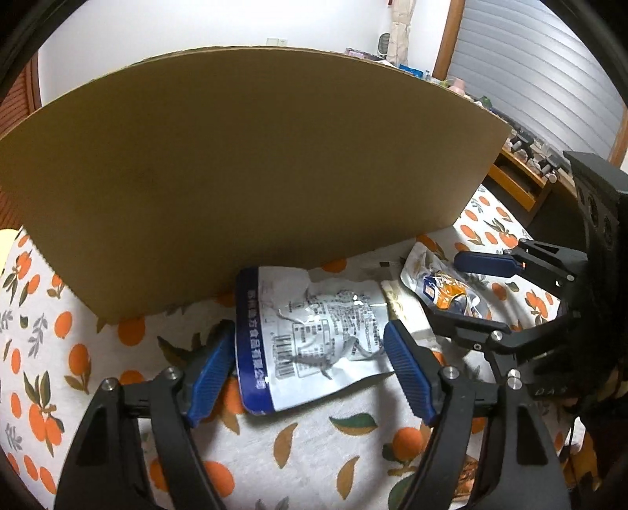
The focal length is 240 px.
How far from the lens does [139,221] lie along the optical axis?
7.1cm

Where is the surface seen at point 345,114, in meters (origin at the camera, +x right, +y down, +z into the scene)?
(0.012, -0.052, 0.074)

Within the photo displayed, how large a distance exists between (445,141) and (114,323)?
221mm

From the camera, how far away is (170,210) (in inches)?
2.94

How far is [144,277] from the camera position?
9.3cm

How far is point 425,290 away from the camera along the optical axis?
141mm

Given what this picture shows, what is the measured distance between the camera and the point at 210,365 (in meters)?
0.080

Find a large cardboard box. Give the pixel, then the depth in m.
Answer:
[243,169], 0.077 m

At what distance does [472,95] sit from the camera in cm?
114.1

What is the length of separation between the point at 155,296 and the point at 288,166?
0.094 metres

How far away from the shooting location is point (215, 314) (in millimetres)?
127

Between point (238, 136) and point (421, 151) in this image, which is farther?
point (421, 151)

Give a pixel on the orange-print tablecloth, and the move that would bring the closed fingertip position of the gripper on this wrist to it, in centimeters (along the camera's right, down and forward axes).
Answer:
(314, 451), offset (0.1, 5.6, -4.2)

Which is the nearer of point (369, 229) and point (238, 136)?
point (238, 136)

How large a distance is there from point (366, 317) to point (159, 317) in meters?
0.116

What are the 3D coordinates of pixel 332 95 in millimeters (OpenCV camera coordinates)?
(7, -54, 66)

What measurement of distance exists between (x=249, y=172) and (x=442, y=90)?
3.66 inches

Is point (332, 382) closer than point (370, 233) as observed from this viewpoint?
Yes

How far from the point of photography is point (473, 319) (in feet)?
0.373
